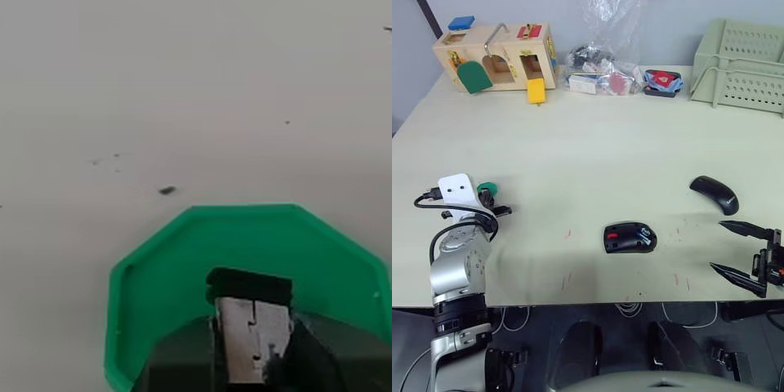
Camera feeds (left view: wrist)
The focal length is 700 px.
> The receiver @ (254, 331) — depth?
a: 61 mm
b: 96 mm
b
> Pixel (110, 247) — depth?
a: 123 mm
b: 236 mm
a
> Pixel (44, 371) — depth?
a: 106 mm
b: 48 mm
c: 233 mm
d: 22 mm
a
